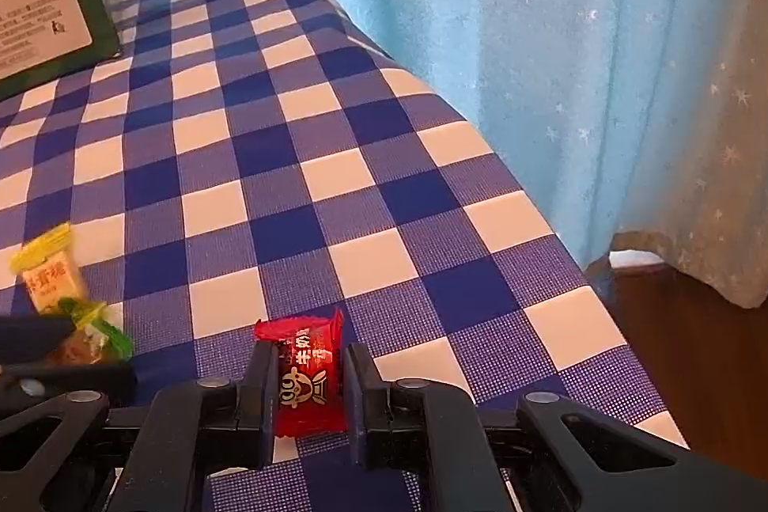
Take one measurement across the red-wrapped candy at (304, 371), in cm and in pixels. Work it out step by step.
True size ~ 3.0 cm
Opposite edges: (297, 317), (314, 434)
Size in pixels = sqrt((314 - 297)**2 + (434 - 317)**2) = 118 px
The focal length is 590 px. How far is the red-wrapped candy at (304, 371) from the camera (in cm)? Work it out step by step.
Depth = focal length * true size / size in pixels = 590 * 3.0 / 118 = 15.0 cm
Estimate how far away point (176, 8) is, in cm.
43.8
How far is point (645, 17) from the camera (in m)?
0.659
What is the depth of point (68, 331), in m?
0.200
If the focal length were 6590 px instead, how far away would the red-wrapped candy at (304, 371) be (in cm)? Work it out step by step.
Depth = focal length * true size / size in pixels = 6590 * 3.0 / 118 = 167.5 cm
